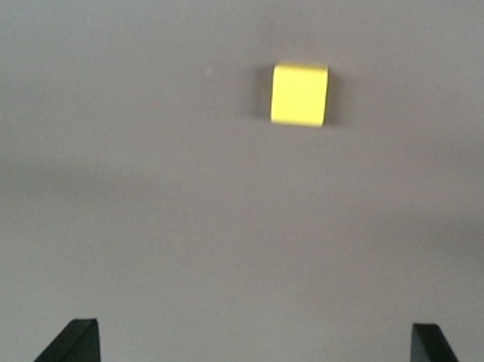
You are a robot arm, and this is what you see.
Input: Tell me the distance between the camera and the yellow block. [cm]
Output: Around 49.8cm
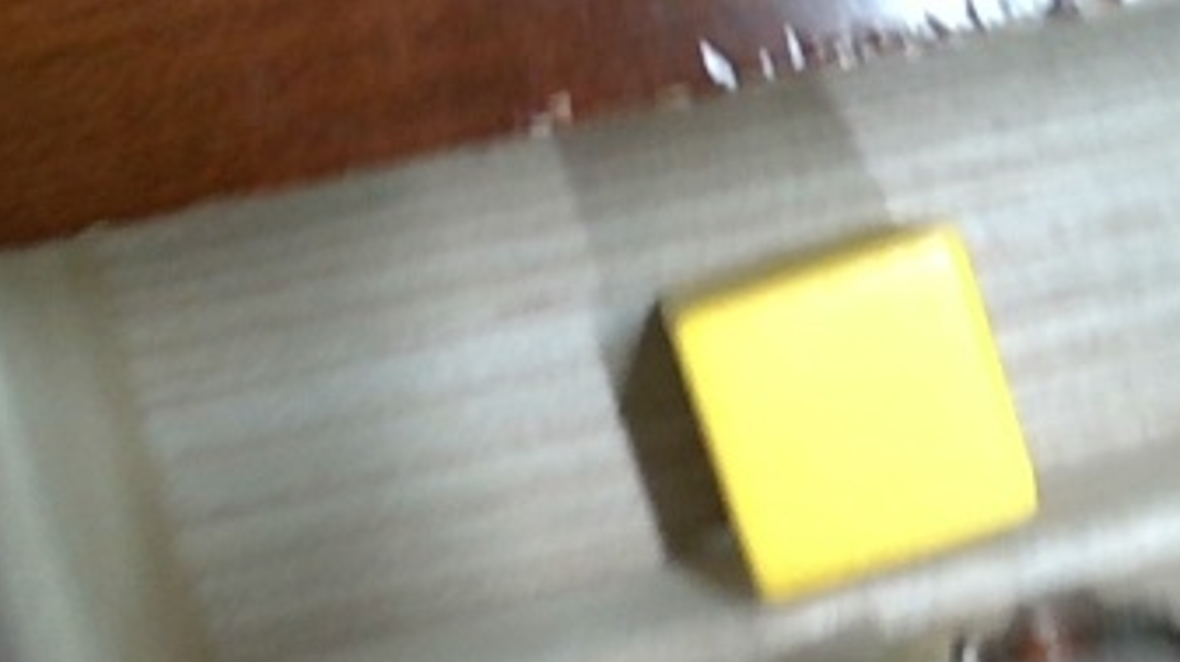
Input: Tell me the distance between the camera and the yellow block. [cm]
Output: Around 22.0cm
